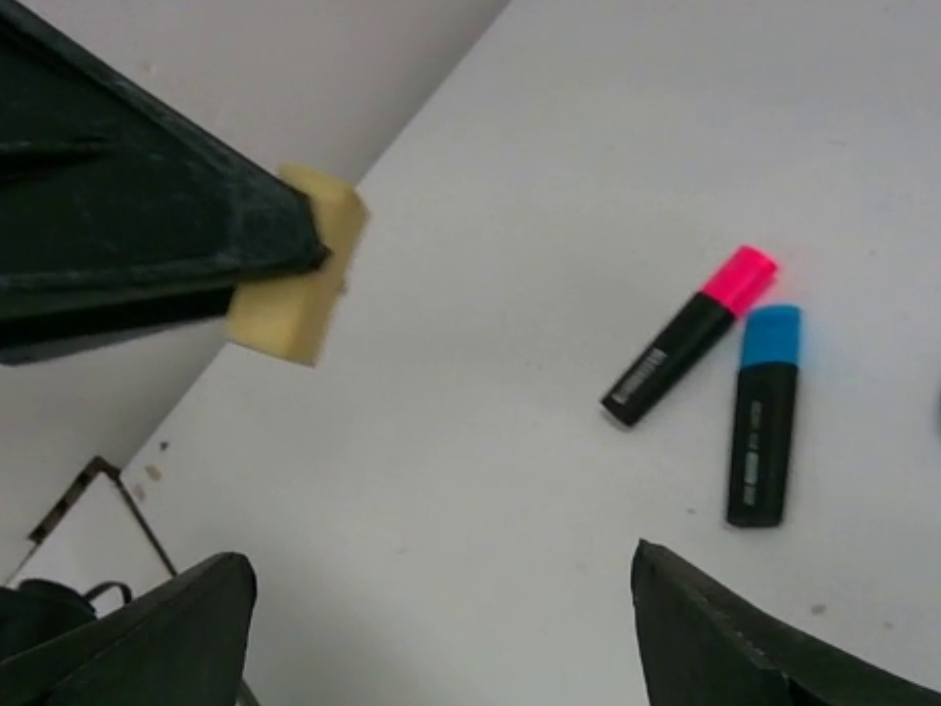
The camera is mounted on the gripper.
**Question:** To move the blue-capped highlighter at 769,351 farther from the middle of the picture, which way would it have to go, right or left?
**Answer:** Right.

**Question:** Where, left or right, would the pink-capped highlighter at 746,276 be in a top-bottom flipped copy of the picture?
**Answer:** Right.

